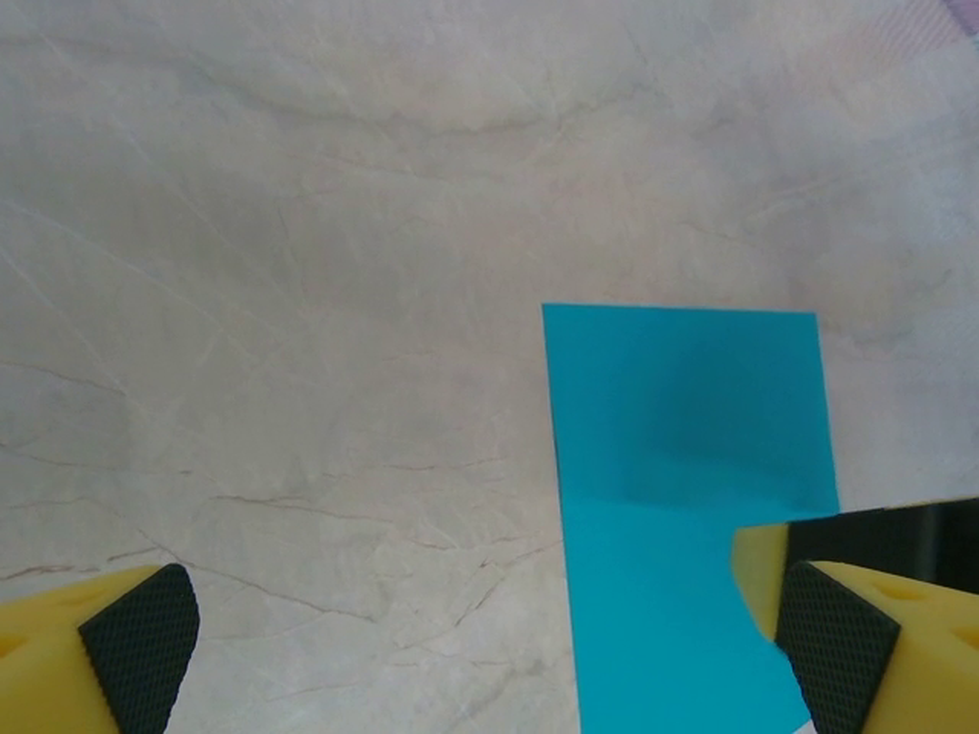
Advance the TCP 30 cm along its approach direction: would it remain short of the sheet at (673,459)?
No.
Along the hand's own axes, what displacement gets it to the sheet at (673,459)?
Right 7.8 cm, down 6.8 cm and forward 13.5 cm.
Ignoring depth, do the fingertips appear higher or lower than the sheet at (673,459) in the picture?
Lower.
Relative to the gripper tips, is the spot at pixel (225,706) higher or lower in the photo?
Lower.
